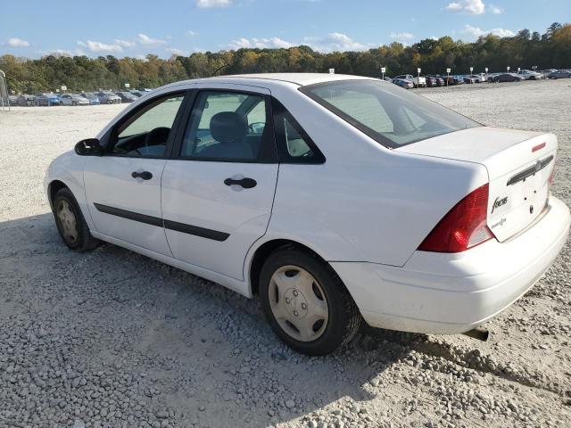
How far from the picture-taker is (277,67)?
221 feet

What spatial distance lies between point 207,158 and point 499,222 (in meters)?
1.85

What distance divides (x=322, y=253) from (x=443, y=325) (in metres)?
0.71

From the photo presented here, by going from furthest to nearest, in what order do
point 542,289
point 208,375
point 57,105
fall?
point 57,105 → point 542,289 → point 208,375

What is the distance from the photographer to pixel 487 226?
225 cm

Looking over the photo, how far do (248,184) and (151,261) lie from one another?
79.9 inches

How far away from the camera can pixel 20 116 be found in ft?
95.0

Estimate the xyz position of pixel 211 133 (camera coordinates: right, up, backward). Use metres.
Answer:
(-0.52, 0.57, -3.24)

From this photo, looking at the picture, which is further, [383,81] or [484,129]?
[383,81]

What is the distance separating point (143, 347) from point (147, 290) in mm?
870

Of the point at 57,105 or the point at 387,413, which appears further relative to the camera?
the point at 57,105

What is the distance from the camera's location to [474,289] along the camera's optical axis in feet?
7.03

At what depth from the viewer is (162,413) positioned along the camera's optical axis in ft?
7.96

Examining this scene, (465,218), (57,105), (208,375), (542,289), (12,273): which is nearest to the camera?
(465,218)

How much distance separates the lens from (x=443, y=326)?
2.29 meters

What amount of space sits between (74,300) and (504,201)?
125 inches

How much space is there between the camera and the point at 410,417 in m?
2.32

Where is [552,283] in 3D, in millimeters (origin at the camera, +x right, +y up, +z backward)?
(2100, -543, -3607)

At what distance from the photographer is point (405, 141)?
256 centimetres

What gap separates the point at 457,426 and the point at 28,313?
307 centimetres

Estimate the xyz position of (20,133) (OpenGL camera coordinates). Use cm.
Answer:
(-1038, 317, -1802)

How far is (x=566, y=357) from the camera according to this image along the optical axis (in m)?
2.70

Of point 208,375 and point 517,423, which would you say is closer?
point 517,423
